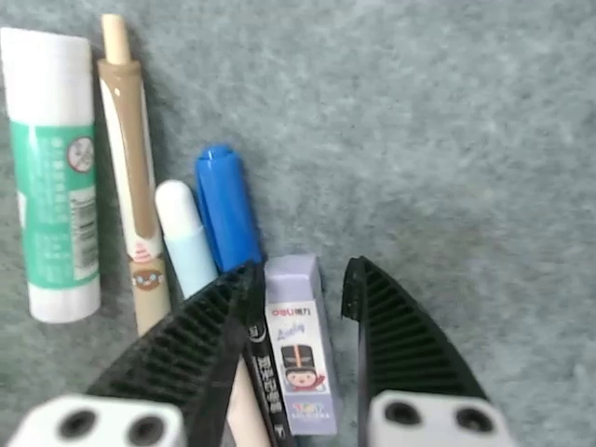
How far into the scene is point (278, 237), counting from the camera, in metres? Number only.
0.134

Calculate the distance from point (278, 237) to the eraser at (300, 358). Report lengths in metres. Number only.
0.038

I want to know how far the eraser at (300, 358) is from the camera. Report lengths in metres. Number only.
0.131

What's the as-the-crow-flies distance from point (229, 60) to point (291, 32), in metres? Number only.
0.018

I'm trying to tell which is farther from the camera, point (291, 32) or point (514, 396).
point (514, 396)

